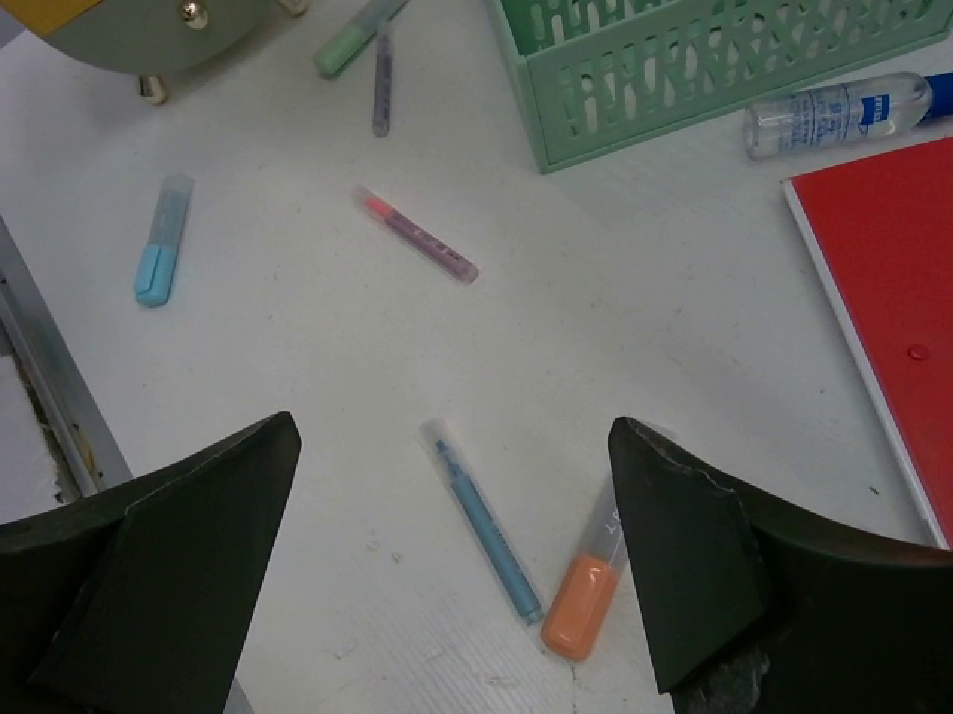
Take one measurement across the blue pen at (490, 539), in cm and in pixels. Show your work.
True span ≈ 12.1 cm
Opposite edges: (428, 422), (535, 622)
Span in the image = sqrt((535 - 428)^2 + (622 - 422)^2) = 227 px
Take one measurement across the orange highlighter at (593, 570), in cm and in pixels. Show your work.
True span ≈ 2.3 cm
Opposite edges: (572, 561), (619, 581)
Span in the image = sqrt((619 - 572)^2 + (581 - 561)^2) = 51 px
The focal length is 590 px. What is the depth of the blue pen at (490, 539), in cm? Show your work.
Distance = focal length * true span / span in the image = 590 * 12.1 / 227 = 31.4 cm
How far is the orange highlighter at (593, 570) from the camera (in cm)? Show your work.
Distance = focal length * true span / span in the image = 590 * 2.3 / 51 = 26.6 cm
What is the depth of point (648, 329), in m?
0.325
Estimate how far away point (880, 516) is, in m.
0.261
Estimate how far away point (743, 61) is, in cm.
33.8
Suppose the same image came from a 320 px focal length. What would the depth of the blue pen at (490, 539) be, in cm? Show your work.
Distance = focal length * true span / span in the image = 320 * 12.1 / 227 = 17.1 cm
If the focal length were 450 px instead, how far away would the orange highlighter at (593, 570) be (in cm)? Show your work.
Distance = focal length * true span / span in the image = 450 * 2.3 / 51 = 20.3 cm
